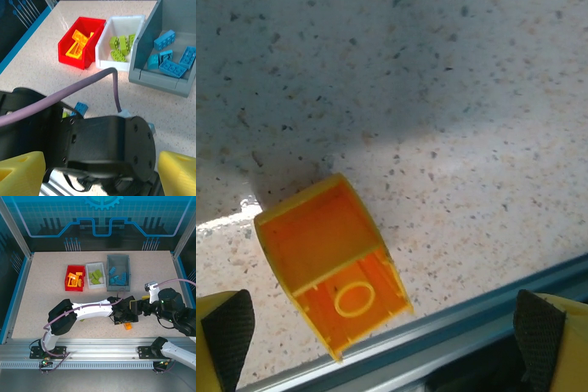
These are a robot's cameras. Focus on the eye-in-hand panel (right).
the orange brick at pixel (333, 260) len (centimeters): 5.1
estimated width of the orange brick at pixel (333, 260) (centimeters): 3.0
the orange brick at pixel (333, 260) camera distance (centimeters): 9.4
